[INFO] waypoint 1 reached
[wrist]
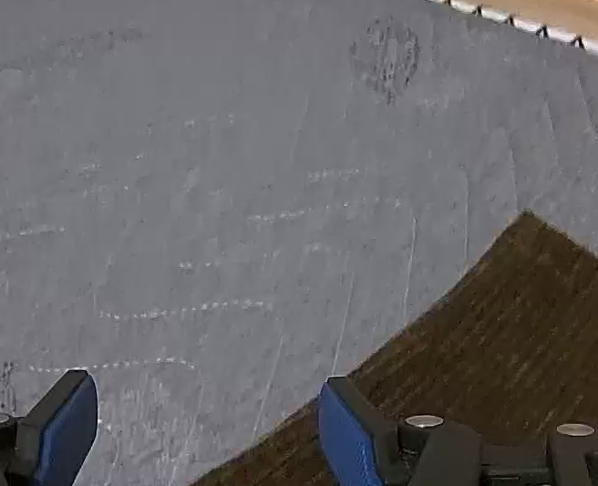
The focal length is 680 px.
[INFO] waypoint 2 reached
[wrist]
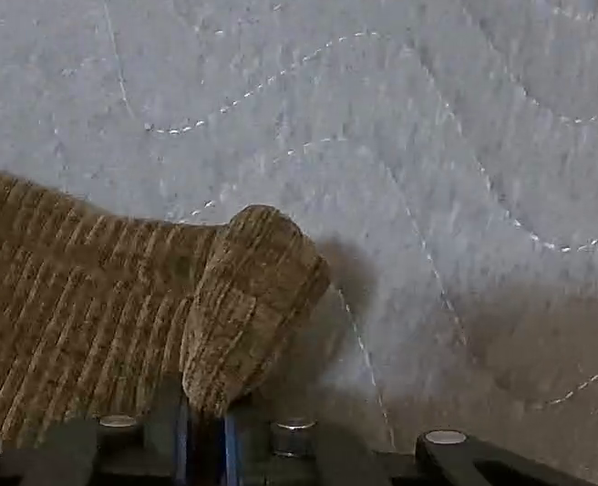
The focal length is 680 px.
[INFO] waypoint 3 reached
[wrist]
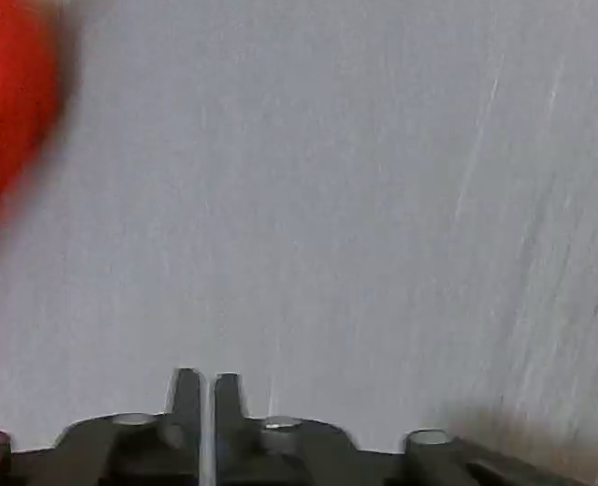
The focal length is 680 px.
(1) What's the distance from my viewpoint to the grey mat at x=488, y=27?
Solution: Roughly 23.9 cm
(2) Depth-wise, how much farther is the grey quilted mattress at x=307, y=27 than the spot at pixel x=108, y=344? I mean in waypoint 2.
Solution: Roughly 5.8 cm
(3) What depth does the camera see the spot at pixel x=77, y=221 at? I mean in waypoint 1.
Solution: Roughly 40.4 cm
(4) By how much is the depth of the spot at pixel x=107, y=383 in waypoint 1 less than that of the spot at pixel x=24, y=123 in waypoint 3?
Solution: 31.7 cm
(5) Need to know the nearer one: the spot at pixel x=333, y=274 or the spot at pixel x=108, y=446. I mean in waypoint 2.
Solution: The spot at pixel x=108, y=446
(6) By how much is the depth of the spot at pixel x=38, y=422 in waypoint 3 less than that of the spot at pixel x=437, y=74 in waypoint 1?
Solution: 7.4 cm
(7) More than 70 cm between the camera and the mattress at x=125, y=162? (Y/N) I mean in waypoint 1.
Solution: N
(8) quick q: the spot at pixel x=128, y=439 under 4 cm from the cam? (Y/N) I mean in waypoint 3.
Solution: N
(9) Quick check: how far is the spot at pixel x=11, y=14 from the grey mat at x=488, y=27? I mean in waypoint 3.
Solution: Roughly 63.7 cm
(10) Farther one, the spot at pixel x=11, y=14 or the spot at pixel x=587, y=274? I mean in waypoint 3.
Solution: The spot at pixel x=11, y=14
